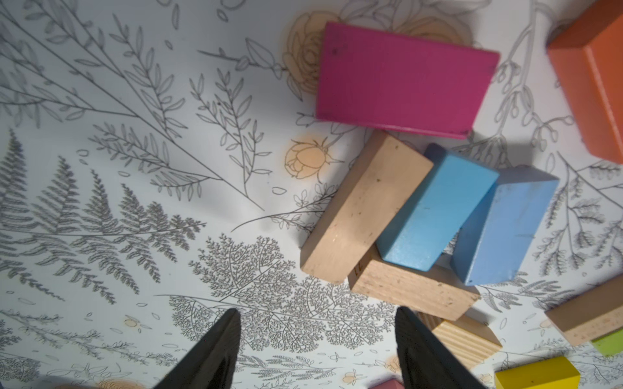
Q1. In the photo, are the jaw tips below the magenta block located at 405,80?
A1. yes

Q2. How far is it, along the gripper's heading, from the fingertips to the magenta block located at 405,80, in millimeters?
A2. 22 millimeters

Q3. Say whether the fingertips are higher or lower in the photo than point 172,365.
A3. higher

